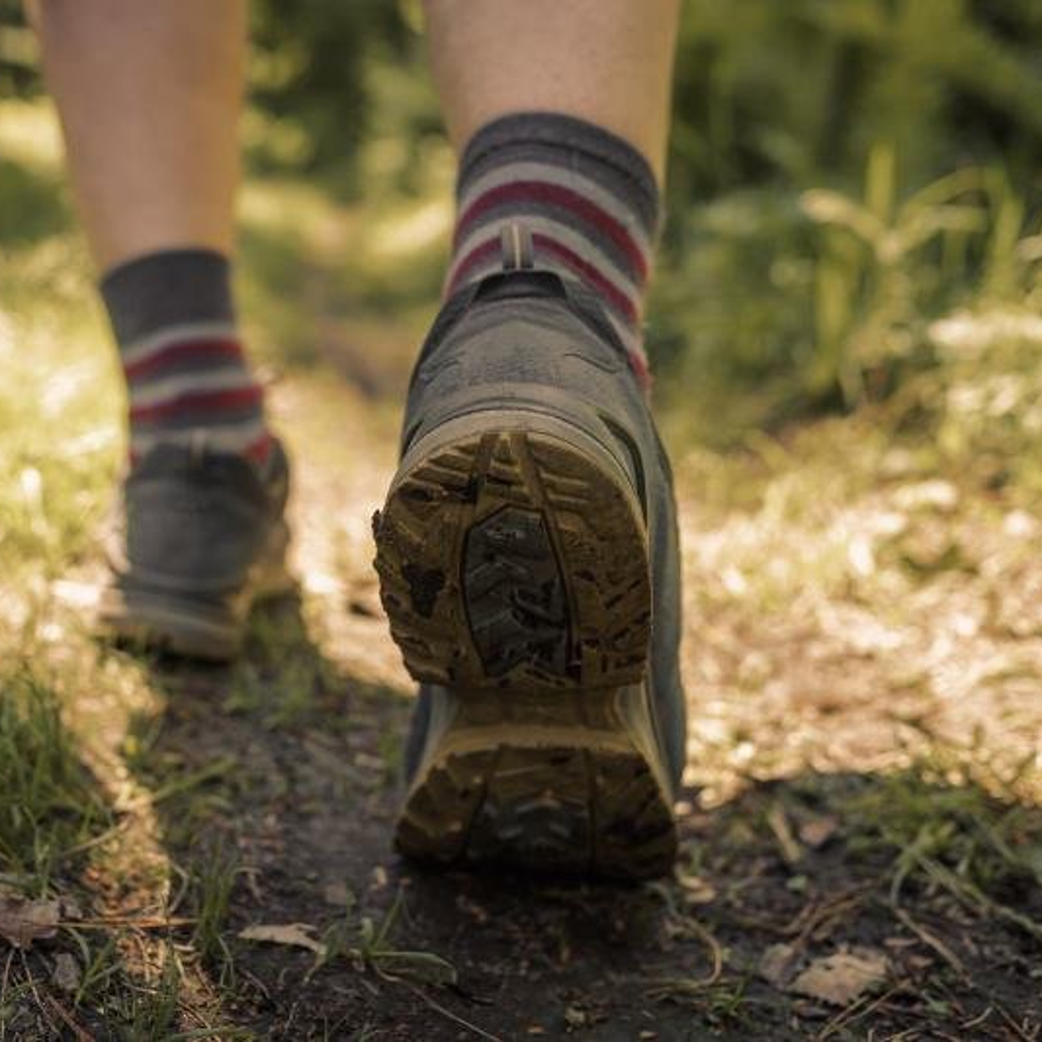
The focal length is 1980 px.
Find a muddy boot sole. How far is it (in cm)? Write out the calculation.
Position in the image: (515, 558)
Edges: (429, 434), (605, 687)
Apparent span = √((605 - 429)² + (687 - 434)²) = 308 px
True span ≈ 9.1 cm
Distance from the camera = focal length · true span / apparent span = 1980 · 9.1 / 308 = 58.5 cm
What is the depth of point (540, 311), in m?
0.633
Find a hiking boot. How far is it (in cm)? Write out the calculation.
Position in the image: (532, 587)
Edges: (515, 235), (550, 868)
Apparent span = √((550 - 515)² + (868 - 235)²) = 634 px
True span ≈ 19.6 cm
Distance from the camera = focal length · true span / apparent span = 1980 · 19.6 / 634 = 61.2 cm
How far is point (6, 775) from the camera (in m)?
0.673
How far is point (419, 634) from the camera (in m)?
0.610
